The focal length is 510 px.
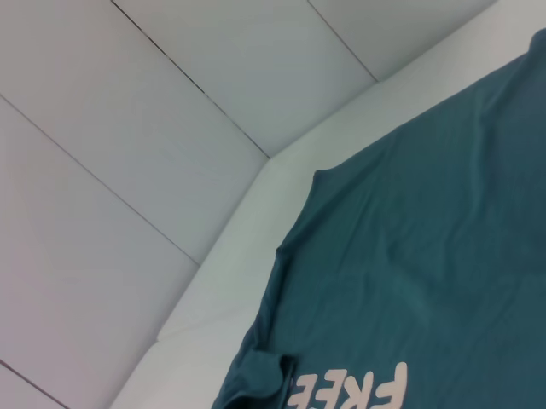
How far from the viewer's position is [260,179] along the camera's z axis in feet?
4.282

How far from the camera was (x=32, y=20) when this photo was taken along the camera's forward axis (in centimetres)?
107.6

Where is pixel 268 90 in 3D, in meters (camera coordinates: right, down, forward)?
(-0.023, -0.280, 1.249)

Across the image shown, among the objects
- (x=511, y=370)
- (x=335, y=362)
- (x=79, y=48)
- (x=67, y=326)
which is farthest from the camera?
(x=79, y=48)

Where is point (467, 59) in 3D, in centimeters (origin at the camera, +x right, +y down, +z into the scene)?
(29.8, -23.2, 82.1)

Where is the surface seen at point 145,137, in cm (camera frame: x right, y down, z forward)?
(-29.8, -15.5, 116.8)

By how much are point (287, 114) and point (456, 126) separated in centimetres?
64.7

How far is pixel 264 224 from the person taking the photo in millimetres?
1013

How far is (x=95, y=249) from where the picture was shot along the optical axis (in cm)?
102.1

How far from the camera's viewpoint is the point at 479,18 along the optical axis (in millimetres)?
924

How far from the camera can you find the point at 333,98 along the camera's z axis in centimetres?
119.1

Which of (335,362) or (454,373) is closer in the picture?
(454,373)

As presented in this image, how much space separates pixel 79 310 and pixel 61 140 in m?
0.341

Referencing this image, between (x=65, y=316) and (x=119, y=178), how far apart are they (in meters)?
0.304

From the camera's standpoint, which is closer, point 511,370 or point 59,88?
point 511,370

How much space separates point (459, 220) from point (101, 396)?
74.3 cm

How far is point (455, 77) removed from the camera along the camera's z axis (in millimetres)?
804

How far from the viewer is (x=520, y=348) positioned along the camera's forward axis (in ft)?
1.147

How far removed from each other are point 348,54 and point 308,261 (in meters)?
0.565

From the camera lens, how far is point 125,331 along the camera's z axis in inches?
39.82

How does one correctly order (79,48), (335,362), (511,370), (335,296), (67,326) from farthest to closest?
(79,48) → (67,326) → (335,296) → (335,362) → (511,370)

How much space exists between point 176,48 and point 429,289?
100.2 cm

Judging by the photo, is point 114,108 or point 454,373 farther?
point 114,108
